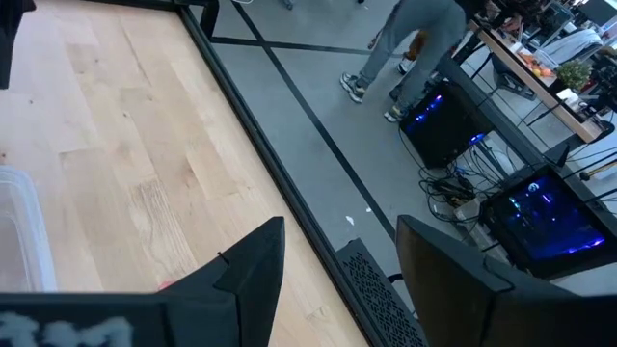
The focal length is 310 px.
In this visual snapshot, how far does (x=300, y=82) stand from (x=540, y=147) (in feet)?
6.51

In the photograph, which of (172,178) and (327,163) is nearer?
(172,178)

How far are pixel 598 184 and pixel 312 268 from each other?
2223mm

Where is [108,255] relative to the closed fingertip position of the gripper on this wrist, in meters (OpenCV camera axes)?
(-0.226, 0.068, 0.225)

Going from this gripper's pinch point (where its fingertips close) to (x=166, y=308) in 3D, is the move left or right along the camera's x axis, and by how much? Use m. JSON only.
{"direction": "left", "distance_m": 0.027}

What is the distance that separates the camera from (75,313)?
0.04 meters

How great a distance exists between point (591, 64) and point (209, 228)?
2.85m

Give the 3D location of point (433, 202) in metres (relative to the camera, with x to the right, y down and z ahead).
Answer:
(0.853, 0.187, 2.126)

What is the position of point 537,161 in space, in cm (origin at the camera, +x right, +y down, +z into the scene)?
(148.8, -9.1, 200.8)

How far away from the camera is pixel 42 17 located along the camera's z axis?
0.47 metres

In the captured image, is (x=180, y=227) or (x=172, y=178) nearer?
(x=180, y=227)

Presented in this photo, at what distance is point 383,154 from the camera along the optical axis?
2.21m

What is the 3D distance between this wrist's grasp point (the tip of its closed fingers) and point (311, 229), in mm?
355

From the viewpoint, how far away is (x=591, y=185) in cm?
177.9

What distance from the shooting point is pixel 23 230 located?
281 millimetres

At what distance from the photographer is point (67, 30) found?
47.8 cm

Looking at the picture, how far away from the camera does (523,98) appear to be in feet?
10.01

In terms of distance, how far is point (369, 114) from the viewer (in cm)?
245.6

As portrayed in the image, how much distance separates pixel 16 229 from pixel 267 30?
248.5 cm

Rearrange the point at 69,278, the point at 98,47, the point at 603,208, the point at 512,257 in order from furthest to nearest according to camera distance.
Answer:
the point at 512,257
the point at 603,208
the point at 98,47
the point at 69,278

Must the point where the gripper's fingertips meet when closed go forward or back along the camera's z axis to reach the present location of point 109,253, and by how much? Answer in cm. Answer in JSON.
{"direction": "forward", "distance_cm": 22.7}

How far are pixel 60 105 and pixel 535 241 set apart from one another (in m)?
2.22

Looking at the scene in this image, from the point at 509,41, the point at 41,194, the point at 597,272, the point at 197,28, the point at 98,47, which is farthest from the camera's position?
the point at 597,272

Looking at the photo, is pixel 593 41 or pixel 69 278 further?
pixel 593 41

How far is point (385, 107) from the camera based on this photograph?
2.63 metres

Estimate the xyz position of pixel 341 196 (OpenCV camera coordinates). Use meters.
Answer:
(0.189, 0.117, 1.774)

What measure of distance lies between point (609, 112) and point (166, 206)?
9.137 feet
